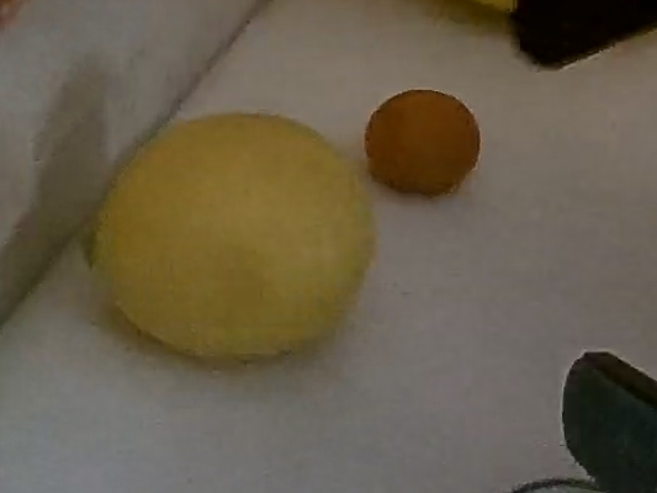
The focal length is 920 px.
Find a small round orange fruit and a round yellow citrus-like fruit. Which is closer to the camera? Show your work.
Small round orange fruit: at (424, 142), depth ≈ 26.0 cm
Round yellow citrus-like fruit: at (233, 242), depth ≈ 19.5 cm
Comparison: 19.5 < 26.0
Closer to the camera: round yellow citrus-like fruit
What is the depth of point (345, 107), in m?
0.307
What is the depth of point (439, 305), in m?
0.232
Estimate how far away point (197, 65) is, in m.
0.306
